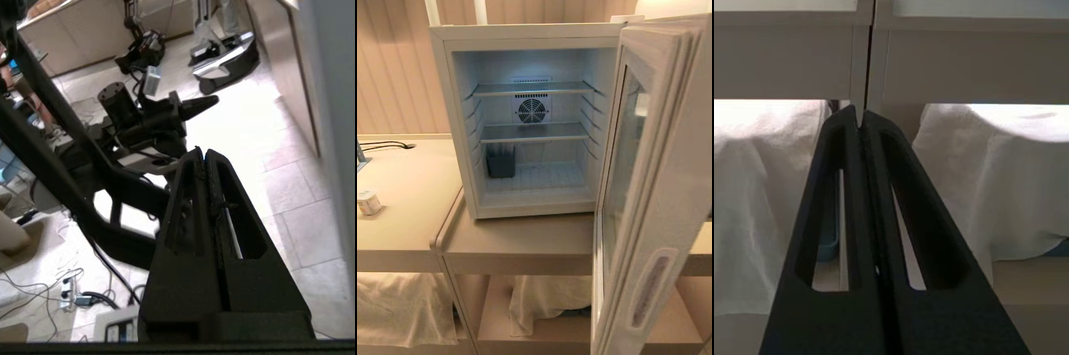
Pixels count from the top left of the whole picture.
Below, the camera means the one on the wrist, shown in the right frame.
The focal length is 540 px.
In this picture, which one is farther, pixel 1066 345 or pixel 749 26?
pixel 1066 345

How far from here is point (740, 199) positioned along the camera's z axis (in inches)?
29.86

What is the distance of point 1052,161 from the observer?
788mm

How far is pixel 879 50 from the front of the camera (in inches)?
19.70

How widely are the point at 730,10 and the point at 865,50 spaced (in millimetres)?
129

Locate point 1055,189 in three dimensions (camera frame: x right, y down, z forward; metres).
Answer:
(0.232, 0.015, 0.819)

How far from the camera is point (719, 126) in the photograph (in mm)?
746

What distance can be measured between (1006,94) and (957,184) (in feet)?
1.03

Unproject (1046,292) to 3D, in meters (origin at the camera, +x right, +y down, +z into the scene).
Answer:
(0.236, 0.177, 0.891)

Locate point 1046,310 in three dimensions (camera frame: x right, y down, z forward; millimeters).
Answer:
(236, 205, 891)

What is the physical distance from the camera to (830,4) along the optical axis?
1.529ft

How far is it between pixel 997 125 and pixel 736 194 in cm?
38.0

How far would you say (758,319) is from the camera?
851 mm

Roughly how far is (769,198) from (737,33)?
0.35 metres

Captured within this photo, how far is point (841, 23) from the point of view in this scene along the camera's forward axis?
47.0 cm

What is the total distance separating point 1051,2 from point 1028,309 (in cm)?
53.1

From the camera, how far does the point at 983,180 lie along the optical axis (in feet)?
2.66

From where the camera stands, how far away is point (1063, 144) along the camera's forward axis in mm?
776

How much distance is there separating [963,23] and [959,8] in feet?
0.05
